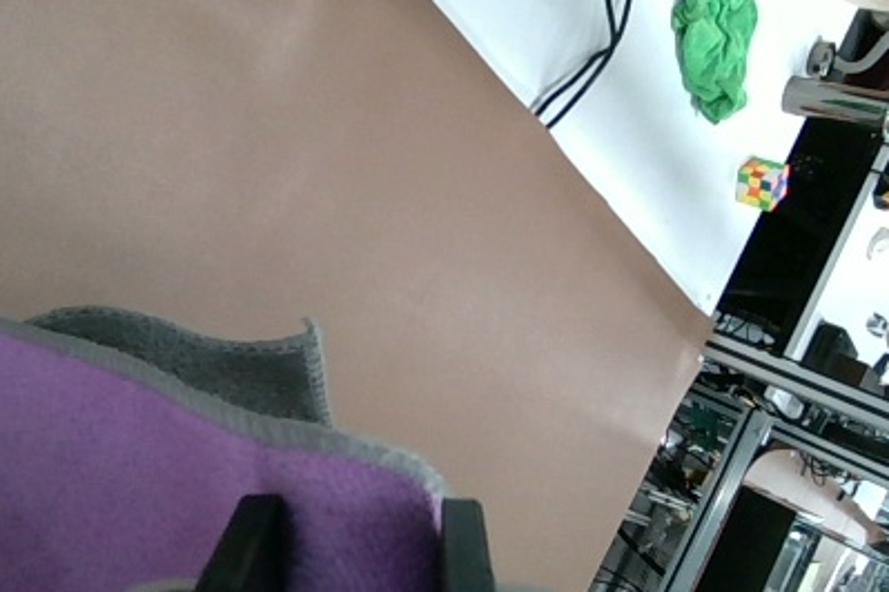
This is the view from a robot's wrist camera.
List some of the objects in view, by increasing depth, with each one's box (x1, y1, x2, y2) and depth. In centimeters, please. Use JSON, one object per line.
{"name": "gray cloth", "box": [29, 307, 334, 427], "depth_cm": 19.8}
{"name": "colorful puzzle cube", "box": [735, 158, 789, 211], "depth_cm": 114.3}

